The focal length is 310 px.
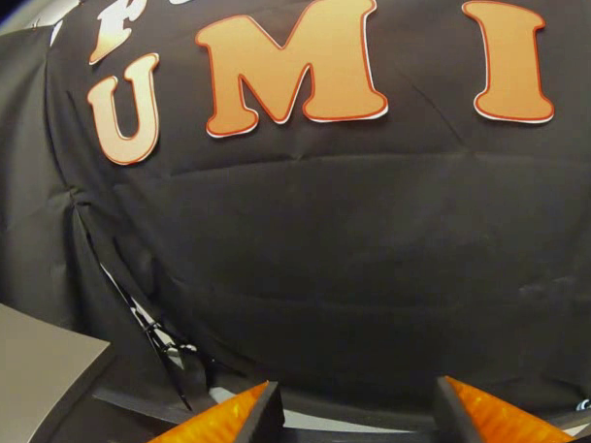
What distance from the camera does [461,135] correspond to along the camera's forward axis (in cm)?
48.7

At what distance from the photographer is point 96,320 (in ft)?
2.85

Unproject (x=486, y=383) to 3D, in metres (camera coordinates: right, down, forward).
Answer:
(0.516, 0.512, 0.633)

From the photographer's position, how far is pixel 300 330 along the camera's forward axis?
758 millimetres

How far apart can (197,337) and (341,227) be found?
0.76 meters

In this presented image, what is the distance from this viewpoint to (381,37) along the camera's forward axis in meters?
0.47

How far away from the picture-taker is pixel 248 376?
3.350 ft

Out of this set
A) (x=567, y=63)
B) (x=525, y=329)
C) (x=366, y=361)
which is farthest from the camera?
(x=366, y=361)

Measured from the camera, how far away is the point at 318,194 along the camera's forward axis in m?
0.61

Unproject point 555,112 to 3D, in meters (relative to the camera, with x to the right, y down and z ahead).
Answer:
(0.465, -0.265, 0.401)

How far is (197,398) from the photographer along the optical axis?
1.00 m

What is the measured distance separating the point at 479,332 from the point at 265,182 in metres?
0.62

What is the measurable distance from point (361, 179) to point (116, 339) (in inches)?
37.69

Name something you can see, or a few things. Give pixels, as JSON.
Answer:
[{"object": "grey flat panel", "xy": [18, 380]}]

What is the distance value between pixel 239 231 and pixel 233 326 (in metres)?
0.36

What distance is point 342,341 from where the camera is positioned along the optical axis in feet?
2.38

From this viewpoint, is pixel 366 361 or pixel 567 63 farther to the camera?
pixel 366 361

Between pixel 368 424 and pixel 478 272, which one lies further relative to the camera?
pixel 368 424
